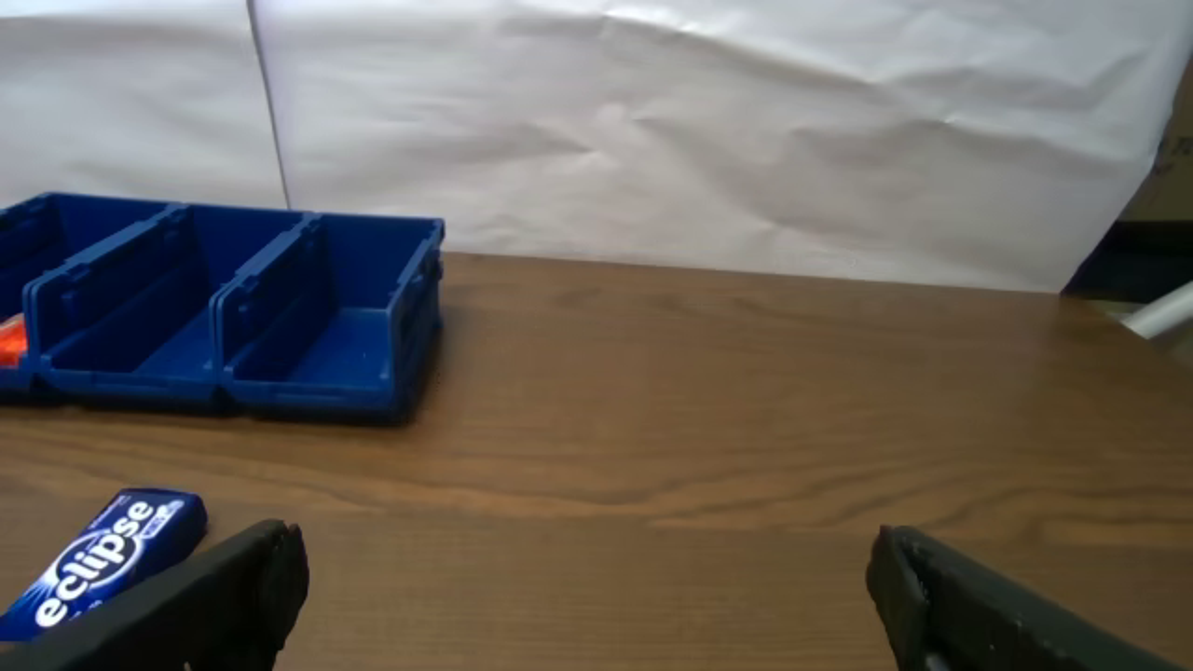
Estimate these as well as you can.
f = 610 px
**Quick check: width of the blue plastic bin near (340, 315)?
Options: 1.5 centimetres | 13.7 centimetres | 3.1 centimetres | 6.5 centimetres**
13.7 centimetres

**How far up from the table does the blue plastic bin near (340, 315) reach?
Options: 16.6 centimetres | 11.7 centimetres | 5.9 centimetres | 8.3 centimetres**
8.3 centimetres

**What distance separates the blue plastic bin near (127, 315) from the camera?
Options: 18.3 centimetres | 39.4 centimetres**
39.4 centimetres

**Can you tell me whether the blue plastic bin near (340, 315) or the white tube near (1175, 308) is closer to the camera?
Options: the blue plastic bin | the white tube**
the blue plastic bin

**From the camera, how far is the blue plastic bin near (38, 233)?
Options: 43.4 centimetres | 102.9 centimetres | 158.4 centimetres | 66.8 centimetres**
43.4 centimetres

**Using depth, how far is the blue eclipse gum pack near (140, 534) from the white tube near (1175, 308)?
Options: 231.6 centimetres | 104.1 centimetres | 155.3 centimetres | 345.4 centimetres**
104.1 centimetres

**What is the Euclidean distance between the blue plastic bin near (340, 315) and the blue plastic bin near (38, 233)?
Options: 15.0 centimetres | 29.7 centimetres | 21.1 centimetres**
21.1 centimetres

